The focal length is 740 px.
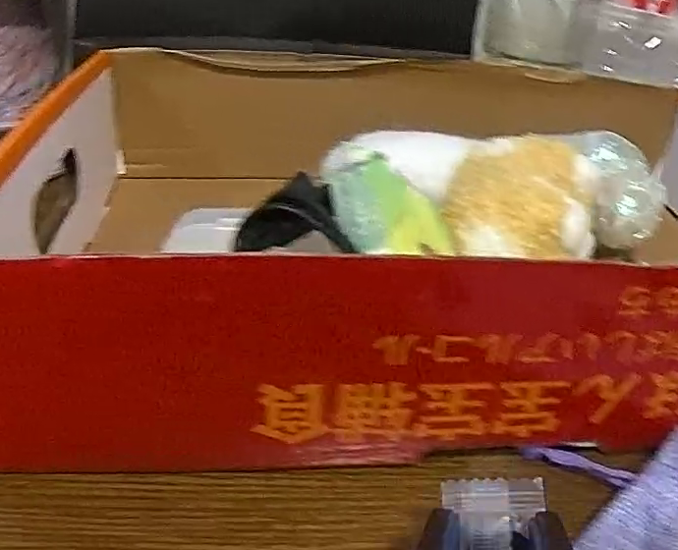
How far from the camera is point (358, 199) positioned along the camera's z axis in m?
0.21

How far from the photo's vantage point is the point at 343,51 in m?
0.45

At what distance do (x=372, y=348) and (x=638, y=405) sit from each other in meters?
0.09

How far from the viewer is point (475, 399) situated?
0.635ft

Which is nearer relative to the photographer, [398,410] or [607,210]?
[398,410]

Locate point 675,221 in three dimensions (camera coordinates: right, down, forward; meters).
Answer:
(0.187, -0.033, 0.381)

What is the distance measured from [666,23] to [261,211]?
42.6 centimetres

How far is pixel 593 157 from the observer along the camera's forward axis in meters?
0.31

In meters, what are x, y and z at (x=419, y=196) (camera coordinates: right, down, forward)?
(0.024, -0.024, 0.223)

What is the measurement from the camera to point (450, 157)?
0.976 ft

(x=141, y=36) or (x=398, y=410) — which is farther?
(x=141, y=36)

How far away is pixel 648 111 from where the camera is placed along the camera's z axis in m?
0.39

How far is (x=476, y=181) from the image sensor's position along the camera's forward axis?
0.862 feet

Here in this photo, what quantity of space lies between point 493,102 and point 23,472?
29.5cm

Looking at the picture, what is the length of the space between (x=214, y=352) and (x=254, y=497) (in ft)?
0.15

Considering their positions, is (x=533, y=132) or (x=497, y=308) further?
(x=533, y=132)

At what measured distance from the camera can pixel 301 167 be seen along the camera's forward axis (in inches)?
15.46
